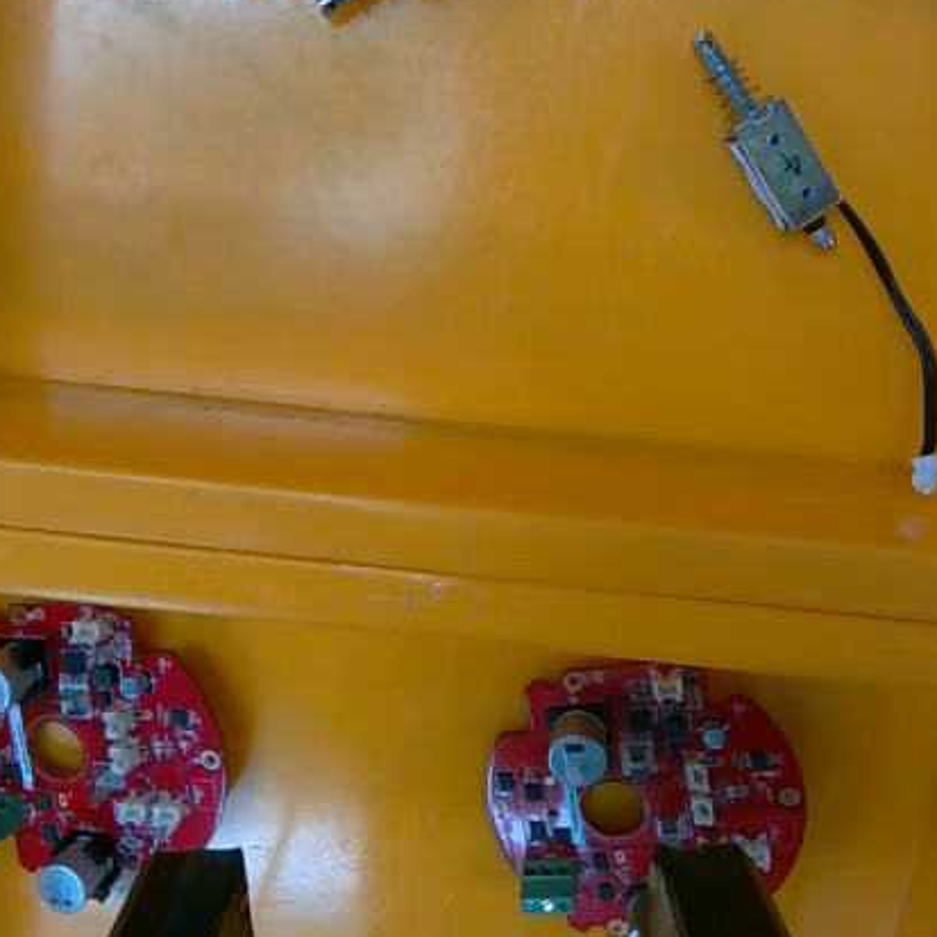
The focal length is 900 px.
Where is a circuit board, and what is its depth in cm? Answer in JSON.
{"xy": [686, 765], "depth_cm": 25.3}
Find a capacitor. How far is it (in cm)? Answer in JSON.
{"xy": [577, 752], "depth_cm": 24.3}
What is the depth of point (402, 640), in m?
0.26
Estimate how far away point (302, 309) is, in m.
0.24
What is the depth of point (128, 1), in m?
0.23
